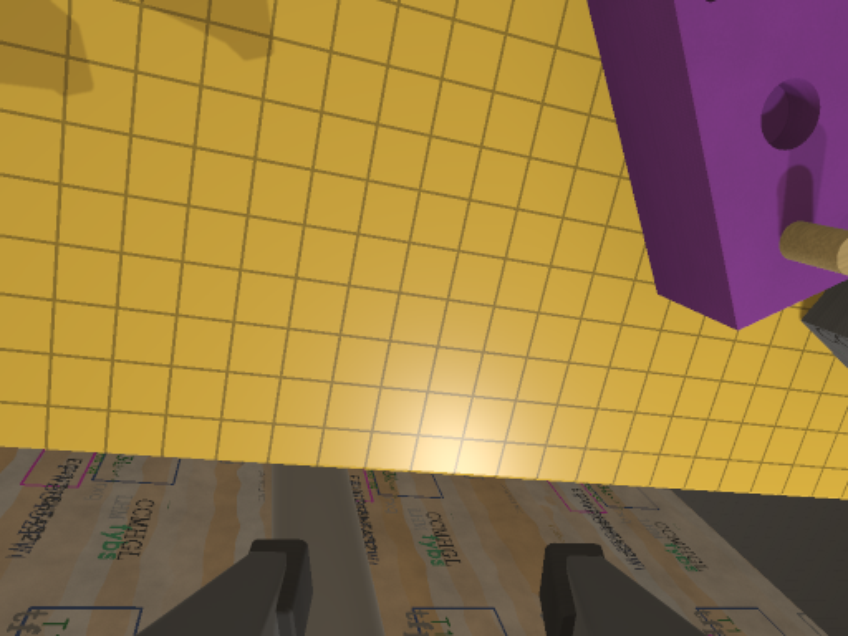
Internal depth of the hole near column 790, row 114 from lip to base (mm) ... 12 millimetres
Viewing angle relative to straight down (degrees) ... 22 deg
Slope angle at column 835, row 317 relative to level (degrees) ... 90 deg
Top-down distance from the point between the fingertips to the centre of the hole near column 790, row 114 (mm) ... 149 millimetres
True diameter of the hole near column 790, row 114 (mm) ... 20 millimetres
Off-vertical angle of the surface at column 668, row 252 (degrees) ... 0 deg
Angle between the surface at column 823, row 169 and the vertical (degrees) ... 90 deg
